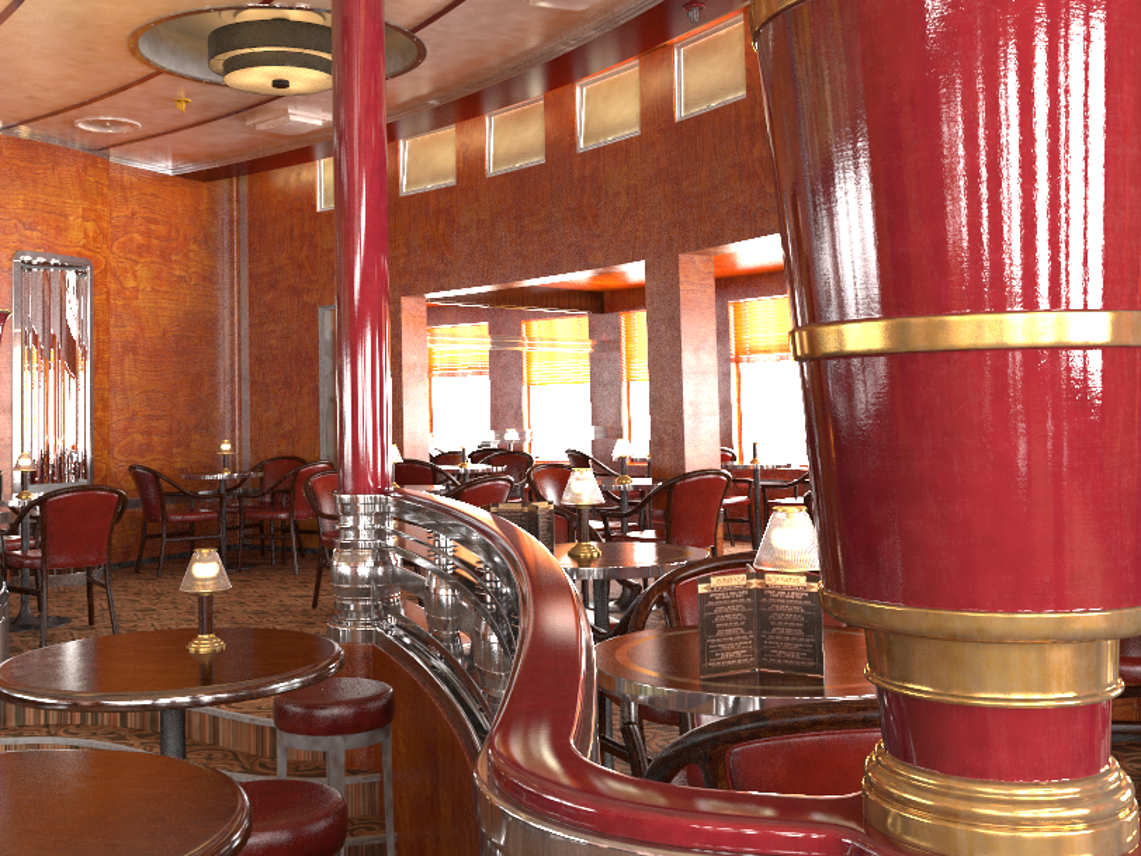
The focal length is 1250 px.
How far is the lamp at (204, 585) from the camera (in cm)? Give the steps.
Edges: (200, 548), (214, 654)
True size ≈ 27.4 cm
Size in pixels = sqrt((214 - 200)^2 + (654 - 548)^2) = 107 px
Distance = focal length * true size / size in pixels = 1250 * 27.4 / 107 = 320.1 cm
